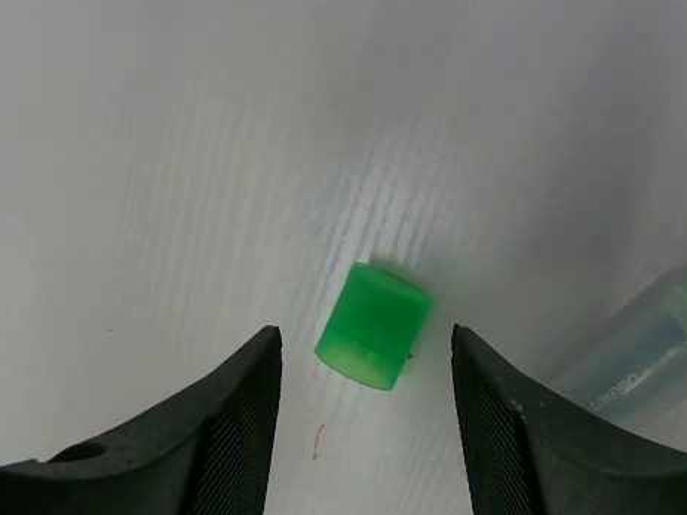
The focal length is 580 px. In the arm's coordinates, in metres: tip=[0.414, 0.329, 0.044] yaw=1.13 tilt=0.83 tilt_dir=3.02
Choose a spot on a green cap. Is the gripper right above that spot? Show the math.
Green cap: at (374, 327)
Where the gripper would land: (383, 328)
Error right in the picture ≈ -0.003 m
Error up in the picture ≈ 0.001 m
Picture right, in the arm's axes = (cos(yaw), sin(yaw)) = (cos(1.13), sin(1.13)) = (0.427, 0.904)
Picture up, in the arm's axes = (-sin(yaw), cos(yaw)) = (-0.904, 0.427)
Move = error right × picture right + error up × picture up = -0.003 × (0.427, 0.904) + 0.001 × (-0.904, 0.427) = (-0.002, -0.002) m
Target = tip + move = (0.414, 0.329) + (-0.002, -0.002) = (0.412, 0.327) m
Length of the move = √((-0.002)² + (-0.002)²) = 0.003 m
Lined up (within 0.02 m)? 0.003 < 0.02, so yes
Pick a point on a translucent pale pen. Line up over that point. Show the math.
Translucent pale pen: at (671, 348)
Where the gripper would land: (383, 328)
Error right in the picture ≈ 0.075 m
Error up in the picture ≈ -0.001 m
Picture right, in the arm's axes = (cos(yaw), sin(yaw)) = (cos(1.13), sin(1.13)) = (0.427, 0.904)
Picture up, in the arm's axes = (-sin(yaw), cos(yaw)) = (-0.904, 0.427)
Move = error right × picture right + error up × picture up = 0.075 × (0.427, 0.904) + (-0.001) × (-0.904, 0.427) = (0.033, 0.067) m
Target = tip + move = (0.414, 0.329) + (0.033, 0.067) = (0.447, 0.396) m
Length of the move = √(0.033² + 0.067²) = 0.075 m
Lined up to begin with (within 0.02 m)? 0.075 ≥ 0.02, so no
